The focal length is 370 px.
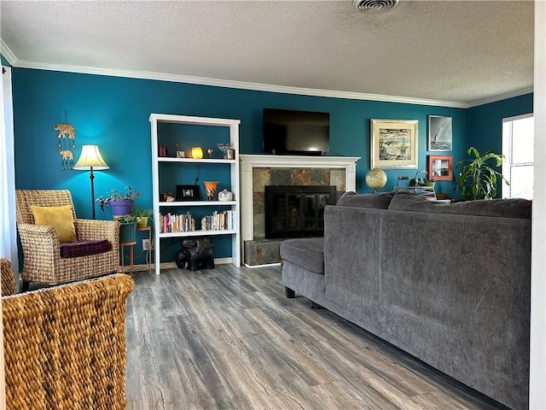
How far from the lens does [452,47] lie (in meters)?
3.96

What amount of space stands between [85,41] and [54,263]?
2.16 metres

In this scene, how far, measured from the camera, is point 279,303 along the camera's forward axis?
3287 mm

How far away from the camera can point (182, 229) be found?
15.3ft

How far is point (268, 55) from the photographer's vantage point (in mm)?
4062

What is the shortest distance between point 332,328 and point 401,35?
9.19 ft

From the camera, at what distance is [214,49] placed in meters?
3.87

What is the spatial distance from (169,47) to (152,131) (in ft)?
3.56

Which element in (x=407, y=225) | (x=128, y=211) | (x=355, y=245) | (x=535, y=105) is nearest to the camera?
(x=535, y=105)

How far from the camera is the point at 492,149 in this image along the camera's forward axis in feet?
20.9

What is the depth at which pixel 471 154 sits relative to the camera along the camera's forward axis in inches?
265

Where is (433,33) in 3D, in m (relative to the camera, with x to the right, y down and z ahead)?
(1.54, -1.64, 3.58)

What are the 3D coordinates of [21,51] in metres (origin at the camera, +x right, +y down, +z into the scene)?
(-2.62, -1.60, 3.90)

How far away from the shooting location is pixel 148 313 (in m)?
3.02

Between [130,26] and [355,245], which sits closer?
[355,245]

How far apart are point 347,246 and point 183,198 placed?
283 cm

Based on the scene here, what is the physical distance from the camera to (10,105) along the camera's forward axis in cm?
377

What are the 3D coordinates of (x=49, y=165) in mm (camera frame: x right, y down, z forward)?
(-2605, -461, 4352)

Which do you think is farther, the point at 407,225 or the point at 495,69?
the point at 495,69

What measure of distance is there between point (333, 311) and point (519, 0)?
111 inches

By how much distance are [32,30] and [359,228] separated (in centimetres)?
336

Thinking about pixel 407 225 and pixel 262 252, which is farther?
pixel 262 252

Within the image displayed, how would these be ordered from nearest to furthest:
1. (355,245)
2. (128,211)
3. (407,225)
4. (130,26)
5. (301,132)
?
(407,225) → (355,245) → (130,26) → (128,211) → (301,132)
